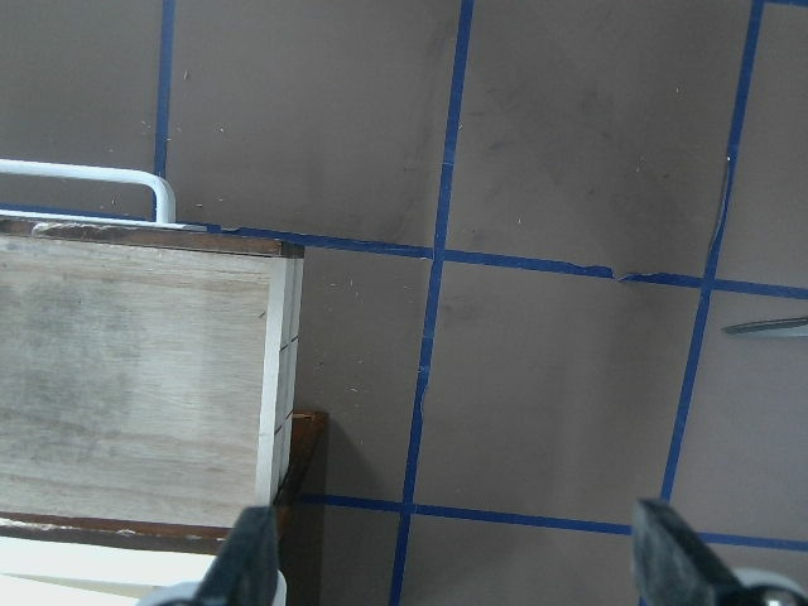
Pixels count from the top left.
The distance from the gripper fingertips to the handle at (13, 167) is what?
The straight-line distance between the gripper tips and the handle at (13, 167) is 349 millimetres.

